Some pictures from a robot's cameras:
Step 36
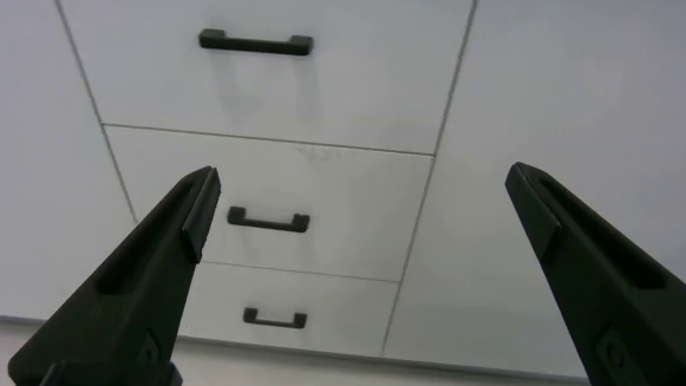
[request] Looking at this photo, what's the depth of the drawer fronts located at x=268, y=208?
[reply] About 18.8 inches.
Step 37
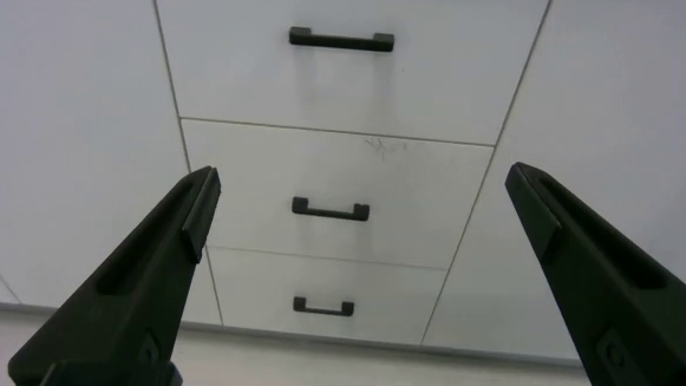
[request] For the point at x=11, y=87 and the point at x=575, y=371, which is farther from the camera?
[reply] The point at x=575, y=371.
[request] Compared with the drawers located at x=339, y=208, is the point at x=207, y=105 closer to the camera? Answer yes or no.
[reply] Yes.
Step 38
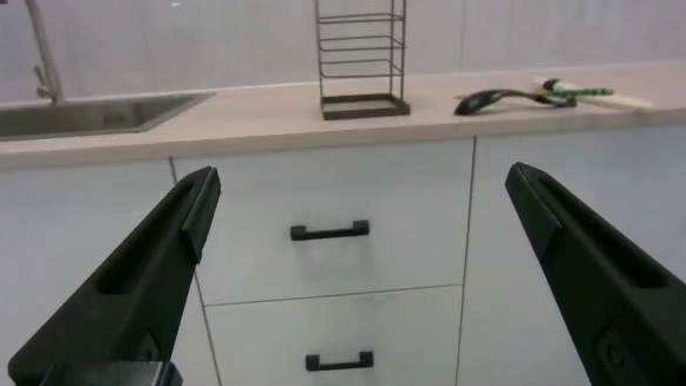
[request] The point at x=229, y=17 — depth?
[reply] About 37.0 inches.
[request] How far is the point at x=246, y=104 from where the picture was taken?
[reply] About 27.9 inches.
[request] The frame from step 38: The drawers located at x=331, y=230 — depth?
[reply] About 19.0 inches.
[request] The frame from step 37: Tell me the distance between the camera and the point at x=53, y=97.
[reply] About 17.3 inches.
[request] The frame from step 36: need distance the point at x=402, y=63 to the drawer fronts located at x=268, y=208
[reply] About 9.2 inches.
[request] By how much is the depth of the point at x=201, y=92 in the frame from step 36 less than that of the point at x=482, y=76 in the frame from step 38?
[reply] 25.4 inches.
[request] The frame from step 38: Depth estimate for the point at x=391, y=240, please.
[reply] About 20.4 inches.
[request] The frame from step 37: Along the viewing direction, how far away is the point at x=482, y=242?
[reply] About 21.1 inches.
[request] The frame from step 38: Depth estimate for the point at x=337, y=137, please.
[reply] About 17.9 inches.
